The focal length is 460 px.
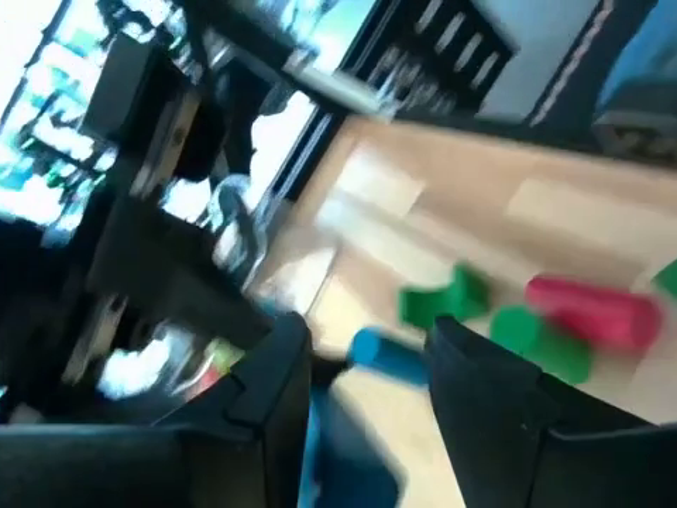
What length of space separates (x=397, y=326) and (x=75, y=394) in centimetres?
27.5

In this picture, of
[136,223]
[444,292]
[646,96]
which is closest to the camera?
[136,223]

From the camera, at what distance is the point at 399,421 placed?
0.339 m

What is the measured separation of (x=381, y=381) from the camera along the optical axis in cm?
37.0

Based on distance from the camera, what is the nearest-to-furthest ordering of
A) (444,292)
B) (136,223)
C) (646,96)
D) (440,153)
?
(136,223) < (646,96) < (444,292) < (440,153)

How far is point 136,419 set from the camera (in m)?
0.139

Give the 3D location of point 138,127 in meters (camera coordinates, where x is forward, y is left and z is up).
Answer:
(0.147, 0.065, 0.041)

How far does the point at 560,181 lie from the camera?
1.051 feet

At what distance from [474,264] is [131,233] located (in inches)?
10.78

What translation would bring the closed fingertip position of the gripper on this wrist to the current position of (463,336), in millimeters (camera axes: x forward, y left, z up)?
(-19, -18, 4)

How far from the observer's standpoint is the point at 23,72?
2576 mm

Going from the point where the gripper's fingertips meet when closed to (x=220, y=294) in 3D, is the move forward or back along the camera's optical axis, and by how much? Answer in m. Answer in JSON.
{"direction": "forward", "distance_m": 0.023}

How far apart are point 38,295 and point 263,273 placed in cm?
48.9

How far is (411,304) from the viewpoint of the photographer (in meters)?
0.346

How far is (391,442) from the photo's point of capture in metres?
0.337

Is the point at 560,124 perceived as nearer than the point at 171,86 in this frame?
No

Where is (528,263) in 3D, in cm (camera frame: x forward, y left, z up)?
(31.3, -12.8, -0.6)

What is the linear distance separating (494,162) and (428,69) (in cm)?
31.4

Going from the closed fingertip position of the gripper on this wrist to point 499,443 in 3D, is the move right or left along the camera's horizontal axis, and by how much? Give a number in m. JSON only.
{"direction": "right", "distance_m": 0.018}

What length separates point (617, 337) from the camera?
23.1 centimetres

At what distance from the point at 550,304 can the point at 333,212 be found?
0.317m

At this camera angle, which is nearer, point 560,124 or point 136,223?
point 136,223

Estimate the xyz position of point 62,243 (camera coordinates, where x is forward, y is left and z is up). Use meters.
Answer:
(0.138, 0.085, 0.003)

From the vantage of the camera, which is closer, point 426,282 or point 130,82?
point 130,82

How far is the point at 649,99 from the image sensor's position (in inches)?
9.26

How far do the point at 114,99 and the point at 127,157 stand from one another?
0.077ft

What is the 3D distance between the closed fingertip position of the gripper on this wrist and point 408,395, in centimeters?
25.3
